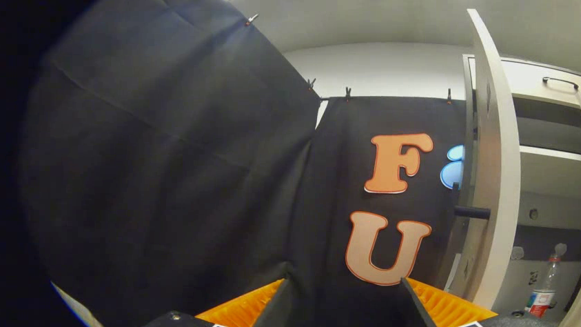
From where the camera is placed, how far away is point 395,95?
96.7cm

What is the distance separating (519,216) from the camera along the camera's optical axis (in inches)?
13.28

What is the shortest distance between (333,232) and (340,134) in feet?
1.662

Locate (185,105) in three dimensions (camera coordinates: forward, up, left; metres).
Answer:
(0.540, 0.176, 0.296)

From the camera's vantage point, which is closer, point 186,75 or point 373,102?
point 186,75

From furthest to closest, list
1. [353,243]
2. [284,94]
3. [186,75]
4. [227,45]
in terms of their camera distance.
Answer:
[284,94]
[353,243]
[227,45]
[186,75]

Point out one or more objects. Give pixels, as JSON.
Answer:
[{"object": "clear bottle", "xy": [544, 283]}]

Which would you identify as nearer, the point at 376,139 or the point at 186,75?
the point at 186,75

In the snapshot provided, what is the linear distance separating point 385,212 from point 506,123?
710mm

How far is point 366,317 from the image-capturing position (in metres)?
0.611

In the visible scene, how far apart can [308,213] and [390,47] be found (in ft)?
6.438

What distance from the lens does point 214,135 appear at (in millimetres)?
616

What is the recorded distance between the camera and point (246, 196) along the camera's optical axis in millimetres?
692

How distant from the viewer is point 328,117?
108.8 cm

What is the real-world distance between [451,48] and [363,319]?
234.7cm

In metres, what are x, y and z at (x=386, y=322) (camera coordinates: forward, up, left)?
(0.561, -0.679, -0.307)

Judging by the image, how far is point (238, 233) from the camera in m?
0.646

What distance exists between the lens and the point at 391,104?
0.935m
